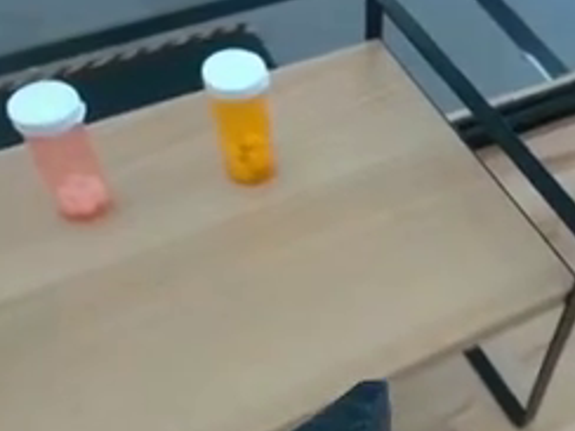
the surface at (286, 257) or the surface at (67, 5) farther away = The surface at (67, 5)
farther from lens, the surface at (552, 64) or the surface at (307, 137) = The surface at (552, 64)
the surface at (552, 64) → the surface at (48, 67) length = 4.0ft
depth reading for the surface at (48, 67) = 6.4ft
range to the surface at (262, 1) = 6.9ft
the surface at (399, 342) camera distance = 1.0ft
